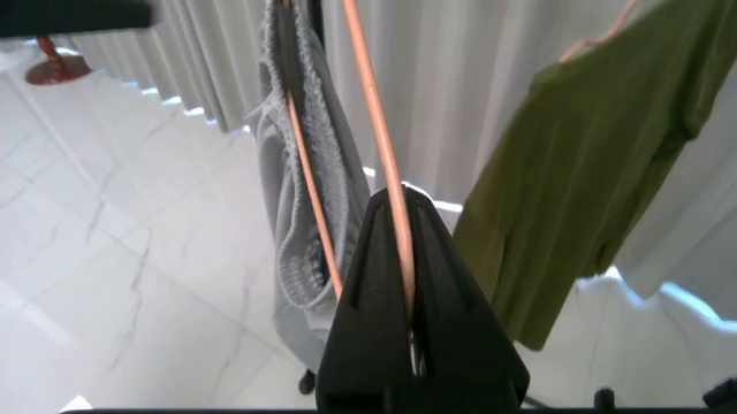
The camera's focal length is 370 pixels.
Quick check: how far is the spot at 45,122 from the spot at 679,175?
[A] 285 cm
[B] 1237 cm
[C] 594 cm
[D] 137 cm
A
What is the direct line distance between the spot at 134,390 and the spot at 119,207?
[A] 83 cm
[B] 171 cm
A
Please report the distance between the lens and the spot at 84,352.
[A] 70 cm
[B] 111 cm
B
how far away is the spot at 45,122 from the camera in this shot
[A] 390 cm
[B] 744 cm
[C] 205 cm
C
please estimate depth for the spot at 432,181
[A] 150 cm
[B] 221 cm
A
